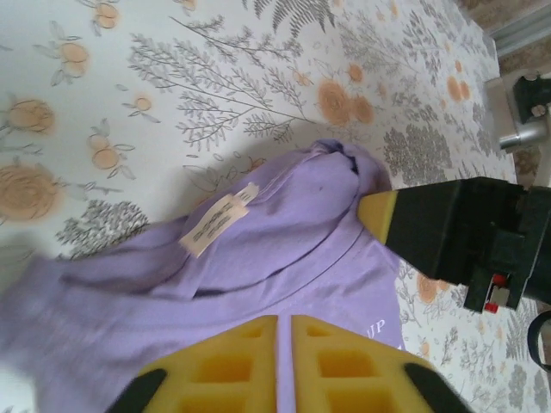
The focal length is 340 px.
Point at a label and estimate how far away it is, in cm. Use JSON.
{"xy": [228, 210], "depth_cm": 19.0}
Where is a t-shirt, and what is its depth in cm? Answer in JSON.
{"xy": [84, 322], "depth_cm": 16.3}
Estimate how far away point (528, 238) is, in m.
0.151
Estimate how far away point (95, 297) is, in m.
0.166
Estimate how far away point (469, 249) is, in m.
0.185
